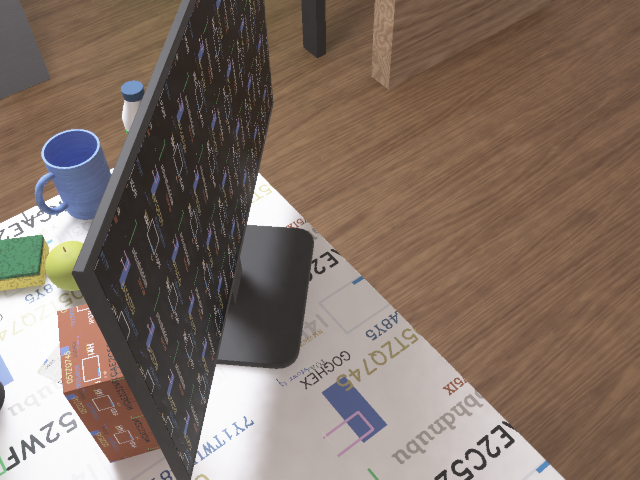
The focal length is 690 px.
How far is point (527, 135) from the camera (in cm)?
200.8
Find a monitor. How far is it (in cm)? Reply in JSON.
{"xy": [195, 229], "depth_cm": 62.8}
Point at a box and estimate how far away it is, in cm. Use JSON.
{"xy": [100, 388], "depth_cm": 64.8}
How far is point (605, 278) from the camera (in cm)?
168.3
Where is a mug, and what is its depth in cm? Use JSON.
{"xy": [74, 180], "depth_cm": 93.5}
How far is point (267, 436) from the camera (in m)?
0.79
